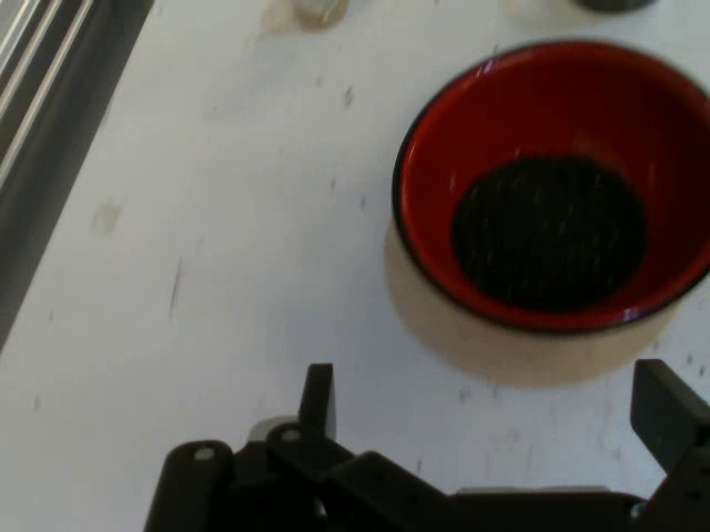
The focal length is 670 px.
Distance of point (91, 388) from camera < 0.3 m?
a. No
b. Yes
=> a.
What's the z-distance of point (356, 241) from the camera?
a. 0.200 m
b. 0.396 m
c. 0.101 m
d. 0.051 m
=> b.
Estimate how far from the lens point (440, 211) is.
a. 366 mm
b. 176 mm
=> a.
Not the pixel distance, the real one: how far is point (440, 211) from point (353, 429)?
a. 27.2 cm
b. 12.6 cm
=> b.
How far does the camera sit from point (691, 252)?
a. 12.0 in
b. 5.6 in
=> a.
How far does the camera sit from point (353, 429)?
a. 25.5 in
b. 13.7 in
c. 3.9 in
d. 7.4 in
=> b.
